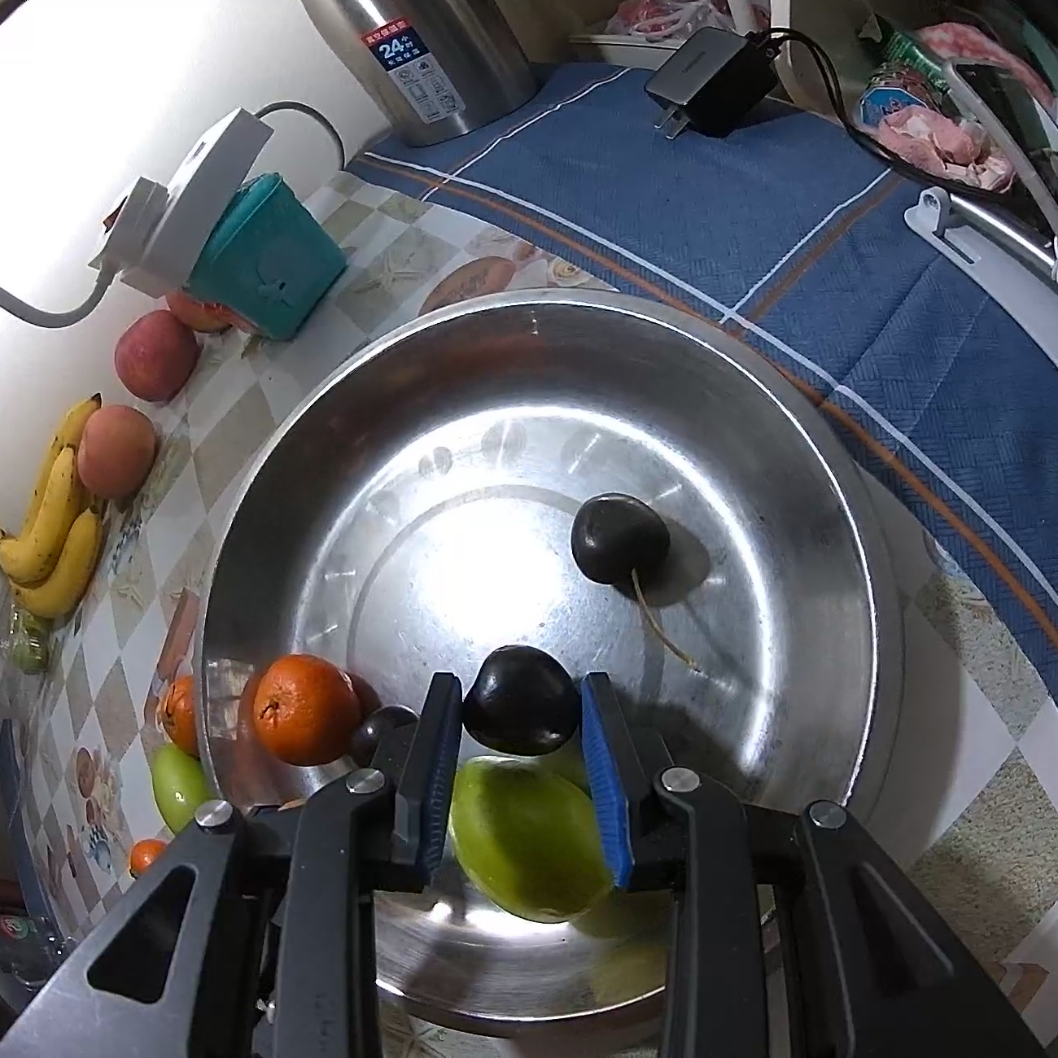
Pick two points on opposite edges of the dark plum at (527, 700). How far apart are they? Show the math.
Physical size ≈ 2.7 cm
Endpoints: (501, 753), (550, 656)
Size in the image = sqrt((550 - 501)^2 + (753 - 656)^2) = 109 px
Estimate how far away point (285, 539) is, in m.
0.189
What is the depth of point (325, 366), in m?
0.232
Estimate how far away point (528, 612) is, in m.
0.156
